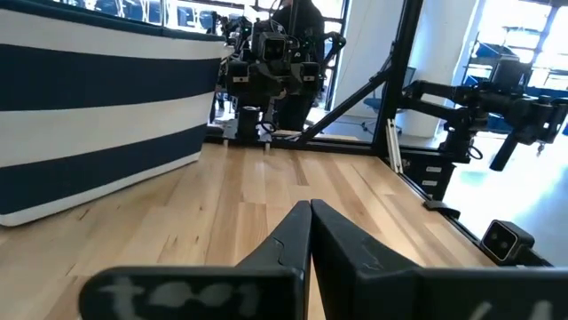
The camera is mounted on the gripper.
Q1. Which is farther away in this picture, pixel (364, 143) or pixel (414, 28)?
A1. pixel (364, 143)

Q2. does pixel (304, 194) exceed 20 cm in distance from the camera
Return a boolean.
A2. true

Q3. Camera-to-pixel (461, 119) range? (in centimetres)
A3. 81.0 cm

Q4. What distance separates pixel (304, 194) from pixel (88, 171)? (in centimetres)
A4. 34.6 cm

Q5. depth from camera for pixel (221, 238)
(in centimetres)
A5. 39.1 cm

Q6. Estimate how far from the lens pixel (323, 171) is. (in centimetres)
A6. 66.0 cm

